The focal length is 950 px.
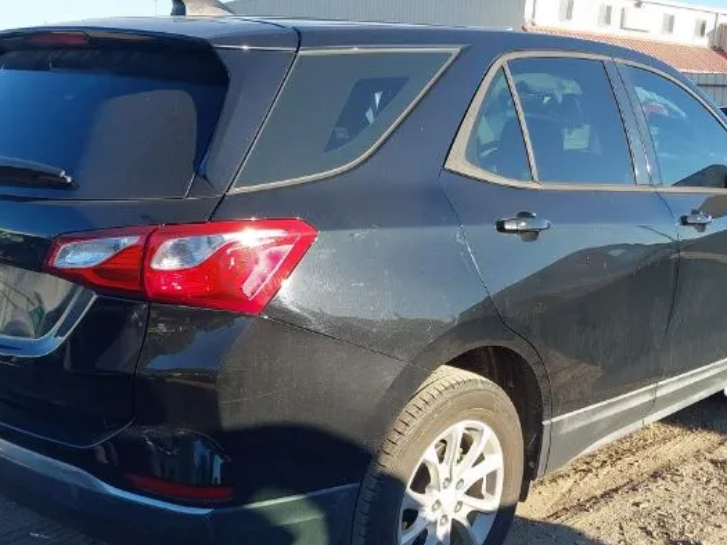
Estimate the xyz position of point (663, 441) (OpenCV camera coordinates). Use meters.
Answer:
(1.57, 0.88, 4.88)

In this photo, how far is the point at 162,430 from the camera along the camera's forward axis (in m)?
2.46

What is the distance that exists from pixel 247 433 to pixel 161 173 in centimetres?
72

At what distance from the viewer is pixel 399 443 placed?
9.12 feet

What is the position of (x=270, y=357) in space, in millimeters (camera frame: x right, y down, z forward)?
(-243, 224, 2473)

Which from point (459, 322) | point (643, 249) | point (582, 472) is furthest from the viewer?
point (582, 472)

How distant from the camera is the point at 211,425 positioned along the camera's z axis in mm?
2432

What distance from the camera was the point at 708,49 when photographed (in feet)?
146

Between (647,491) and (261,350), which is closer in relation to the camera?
(261,350)

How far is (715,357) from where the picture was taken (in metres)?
4.44

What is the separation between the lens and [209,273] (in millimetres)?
2418

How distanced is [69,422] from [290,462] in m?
0.62

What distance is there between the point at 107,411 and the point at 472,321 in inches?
44.5

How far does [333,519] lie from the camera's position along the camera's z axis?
268cm

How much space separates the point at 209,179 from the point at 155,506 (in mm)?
882

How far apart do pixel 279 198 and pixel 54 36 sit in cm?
106

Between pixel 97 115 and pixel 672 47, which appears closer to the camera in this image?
pixel 97 115

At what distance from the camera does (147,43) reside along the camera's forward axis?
9.23 feet

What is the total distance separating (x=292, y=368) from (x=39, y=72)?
132 centimetres

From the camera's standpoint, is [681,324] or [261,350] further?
[681,324]

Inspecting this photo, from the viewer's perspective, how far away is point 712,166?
14.6 feet

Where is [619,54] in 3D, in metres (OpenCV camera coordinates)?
(1.08, -0.92, 4.04)

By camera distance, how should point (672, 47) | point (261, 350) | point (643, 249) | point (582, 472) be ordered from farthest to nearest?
point (672, 47) > point (582, 472) > point (643, 249) > point (261, 350)
